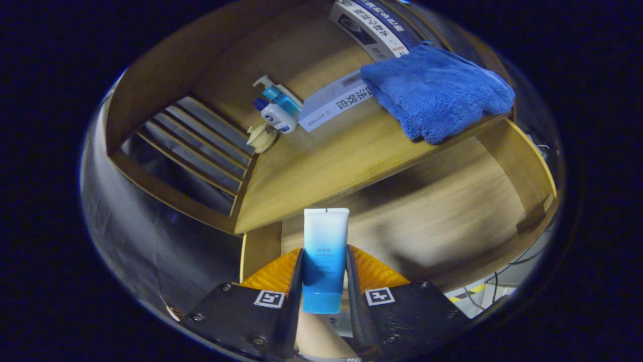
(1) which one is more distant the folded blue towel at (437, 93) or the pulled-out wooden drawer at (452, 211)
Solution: the pulled-out wooden drawer
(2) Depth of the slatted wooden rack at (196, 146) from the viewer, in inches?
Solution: about 12 in
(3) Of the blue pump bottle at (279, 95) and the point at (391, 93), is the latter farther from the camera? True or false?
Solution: false
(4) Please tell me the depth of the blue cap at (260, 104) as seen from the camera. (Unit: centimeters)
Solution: about 32 cm
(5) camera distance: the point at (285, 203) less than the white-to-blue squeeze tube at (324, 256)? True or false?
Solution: false
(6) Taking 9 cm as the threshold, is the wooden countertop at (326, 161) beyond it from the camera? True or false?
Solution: true
